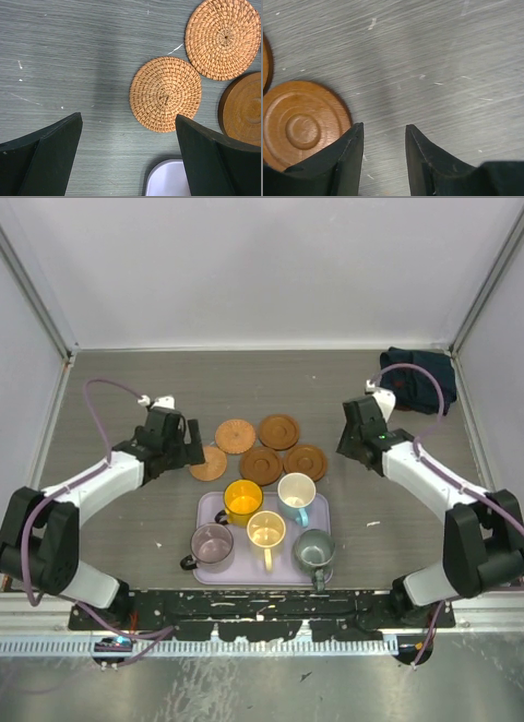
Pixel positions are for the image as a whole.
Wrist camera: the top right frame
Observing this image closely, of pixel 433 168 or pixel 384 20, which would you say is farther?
pixel 384 20

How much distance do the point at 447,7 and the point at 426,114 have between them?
0.106 m

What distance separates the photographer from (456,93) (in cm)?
22.2

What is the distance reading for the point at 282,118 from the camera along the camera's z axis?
0.760 ft

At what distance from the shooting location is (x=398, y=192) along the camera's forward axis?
0.787 feet

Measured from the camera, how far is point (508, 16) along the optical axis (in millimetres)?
210

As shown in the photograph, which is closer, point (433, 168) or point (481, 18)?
point (433, 168)

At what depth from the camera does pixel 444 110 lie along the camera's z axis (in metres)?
0.225

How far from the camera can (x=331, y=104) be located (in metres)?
0.224

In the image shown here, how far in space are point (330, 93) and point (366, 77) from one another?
40mm

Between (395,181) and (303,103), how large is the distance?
12.9 centimetres

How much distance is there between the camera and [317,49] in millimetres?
229

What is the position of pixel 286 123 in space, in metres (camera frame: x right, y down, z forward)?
(-0.115, 0.028, 0.233)

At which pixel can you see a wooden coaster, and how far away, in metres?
(300, 125), 0.234 metres

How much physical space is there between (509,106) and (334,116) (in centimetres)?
17.5

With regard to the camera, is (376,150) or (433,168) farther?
(376,150)

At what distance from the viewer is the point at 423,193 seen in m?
0.081

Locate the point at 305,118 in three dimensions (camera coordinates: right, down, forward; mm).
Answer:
(-93, 22, 232)
